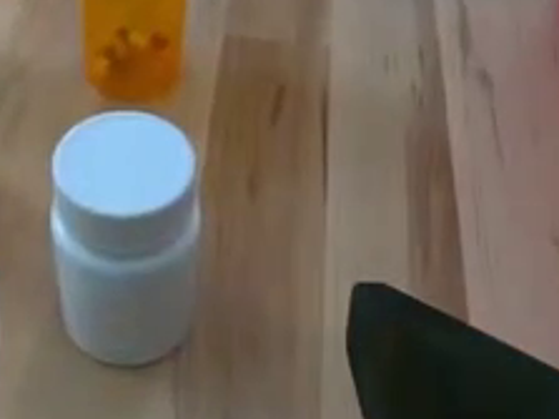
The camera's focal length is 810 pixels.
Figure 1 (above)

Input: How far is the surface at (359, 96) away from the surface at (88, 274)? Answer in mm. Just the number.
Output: 158
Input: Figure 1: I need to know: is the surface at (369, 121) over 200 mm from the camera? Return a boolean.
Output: true
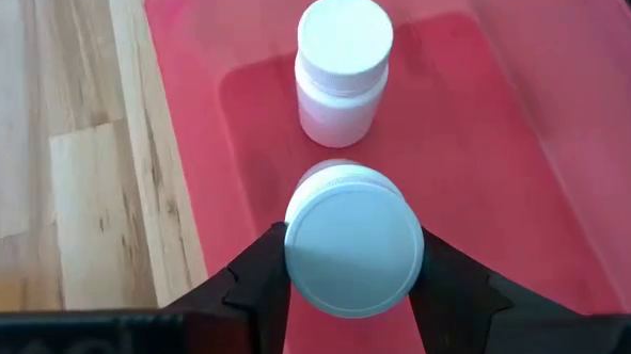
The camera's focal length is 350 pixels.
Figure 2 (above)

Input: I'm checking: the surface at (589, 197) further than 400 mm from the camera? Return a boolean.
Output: false
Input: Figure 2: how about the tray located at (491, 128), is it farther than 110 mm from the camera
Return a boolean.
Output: true
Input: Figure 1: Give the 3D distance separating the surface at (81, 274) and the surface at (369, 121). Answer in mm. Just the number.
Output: 148
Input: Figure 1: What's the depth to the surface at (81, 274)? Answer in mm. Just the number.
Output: 204
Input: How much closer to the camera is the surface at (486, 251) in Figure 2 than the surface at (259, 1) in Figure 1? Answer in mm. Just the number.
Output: 181
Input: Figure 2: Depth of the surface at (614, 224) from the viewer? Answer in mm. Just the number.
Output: 178
